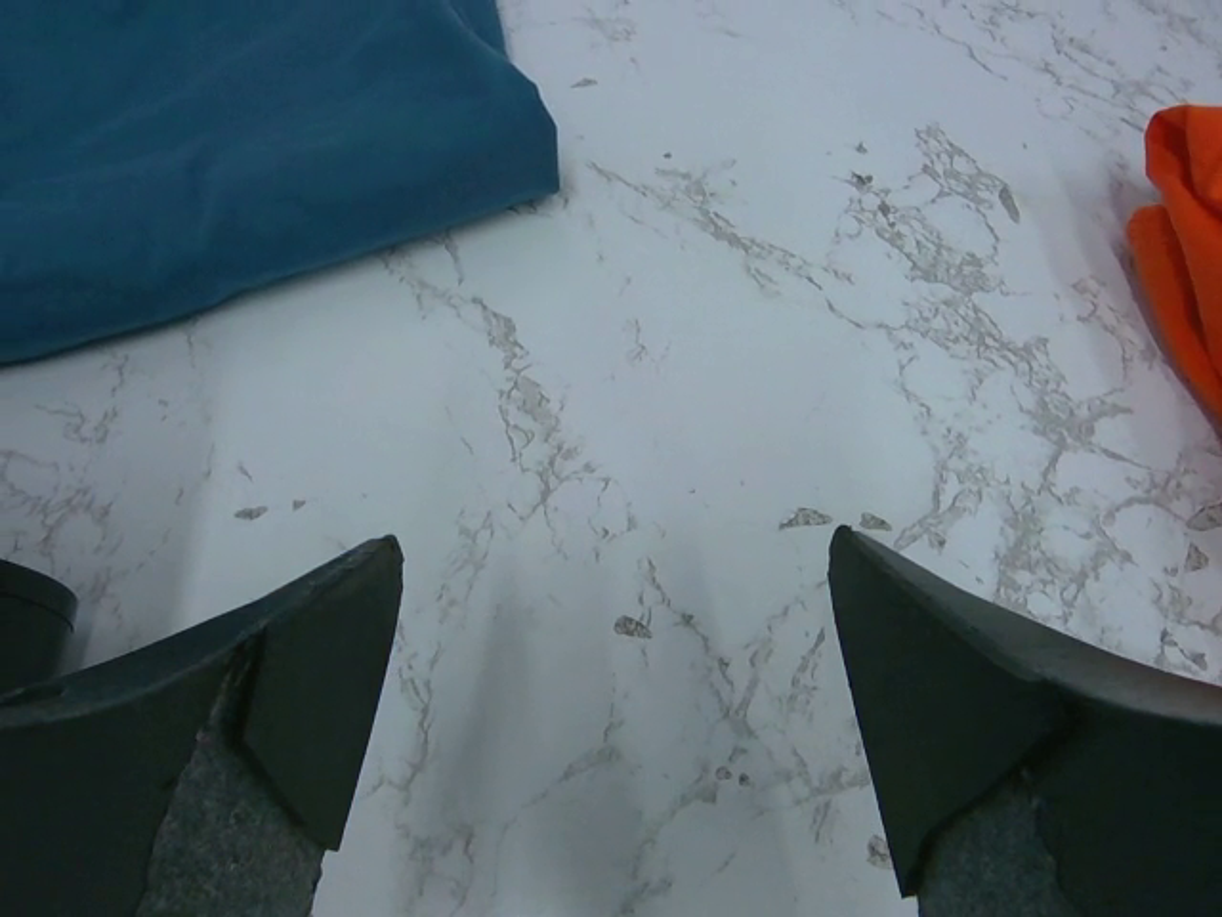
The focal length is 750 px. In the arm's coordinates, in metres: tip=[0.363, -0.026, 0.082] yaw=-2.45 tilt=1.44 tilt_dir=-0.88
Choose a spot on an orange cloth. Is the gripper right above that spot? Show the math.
Orange cloth: at (1173, 234)
Where the gripper would land: (630, 662)
Error right in the picture ≈ 0.182 m
Error up in the picture ≈ 0.129 m
Picture right, in the arm's axes = (cos(yaw), sin(yaw)) = (cos(-2.45), sin(-2.45)) = (-0.770, -0.638)
Picture up, in the arm's axes = (-sin(yaw), cos(yaw)) = (0.638, -0.770)
Move = error right × picture right + error up × picture up = 0.182 × (-0.770, -0.638) + 0.129 × (0.638, -0.770) = (-0.058, -0.215) m
Target = tip + move = (0.363, -0.026) + (-0.058, -0.215) = (0.305, -0.241) m
Distance to move = √((-0.058)² + (-0.215)²) = 0.223 m
Lined up (within 0.02 m)? 0.223 ≥ 0.02, so no
